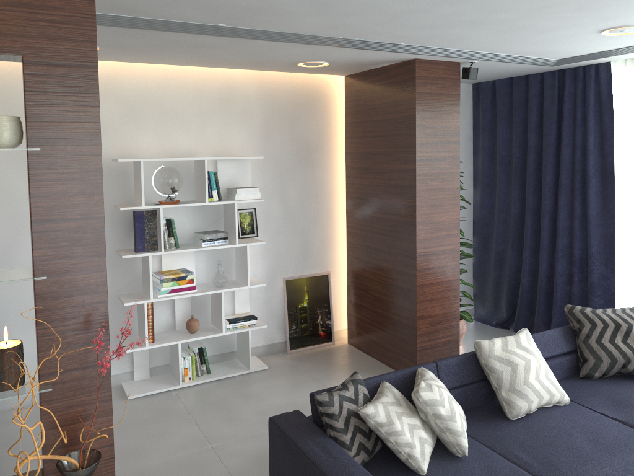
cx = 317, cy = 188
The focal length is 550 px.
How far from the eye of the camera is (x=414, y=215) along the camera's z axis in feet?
14.1

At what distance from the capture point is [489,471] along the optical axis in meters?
2.62

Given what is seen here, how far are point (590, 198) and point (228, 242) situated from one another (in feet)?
10.3

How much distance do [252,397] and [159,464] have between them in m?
0.99

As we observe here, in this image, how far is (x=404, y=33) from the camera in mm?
3308

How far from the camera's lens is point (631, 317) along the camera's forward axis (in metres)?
3.72

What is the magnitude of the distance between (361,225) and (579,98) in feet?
7.24

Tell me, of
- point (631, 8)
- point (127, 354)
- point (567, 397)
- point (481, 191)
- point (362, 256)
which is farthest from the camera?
point (481, 191)

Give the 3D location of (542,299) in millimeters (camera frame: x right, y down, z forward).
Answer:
(2137, 1042, 5193)

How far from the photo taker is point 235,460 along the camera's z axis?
3.30 m

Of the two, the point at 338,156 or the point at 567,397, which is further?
the point at 338,156

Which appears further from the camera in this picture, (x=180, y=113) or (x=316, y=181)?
(x=316, y=181)

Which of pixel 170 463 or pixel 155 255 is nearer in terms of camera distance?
pixel 170 463

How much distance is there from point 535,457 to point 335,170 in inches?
121

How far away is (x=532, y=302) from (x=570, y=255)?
682mm

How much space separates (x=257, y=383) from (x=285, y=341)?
735mm

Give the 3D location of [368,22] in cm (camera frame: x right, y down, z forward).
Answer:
(28, -91, 301)

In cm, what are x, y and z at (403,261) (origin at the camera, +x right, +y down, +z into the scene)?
(70, 59, 445)

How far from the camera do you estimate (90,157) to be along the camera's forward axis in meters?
1.45

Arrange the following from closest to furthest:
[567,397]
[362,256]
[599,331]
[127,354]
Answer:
1. [567,397]
2. [599,331]
3. [127,354]
4. [362,256]

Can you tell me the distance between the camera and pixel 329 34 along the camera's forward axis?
3290 millimetres

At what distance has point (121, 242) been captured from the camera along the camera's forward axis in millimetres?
4341

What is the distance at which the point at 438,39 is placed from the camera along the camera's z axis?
11.5 ft
